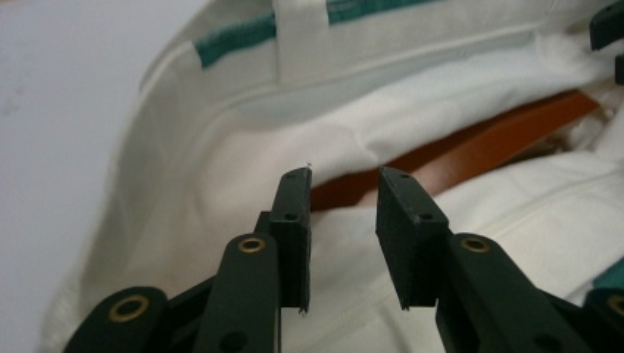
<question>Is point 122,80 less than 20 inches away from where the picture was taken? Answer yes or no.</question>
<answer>yes</answer>
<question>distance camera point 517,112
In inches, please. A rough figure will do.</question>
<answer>Its depth is about 8 inches.</answer>
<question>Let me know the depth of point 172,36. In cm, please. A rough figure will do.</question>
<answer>Maybe 30 centimeters.</answer>
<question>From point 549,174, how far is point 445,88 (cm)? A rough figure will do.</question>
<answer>8 centimeters</answer>
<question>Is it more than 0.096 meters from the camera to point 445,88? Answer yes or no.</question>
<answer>yes</answer>
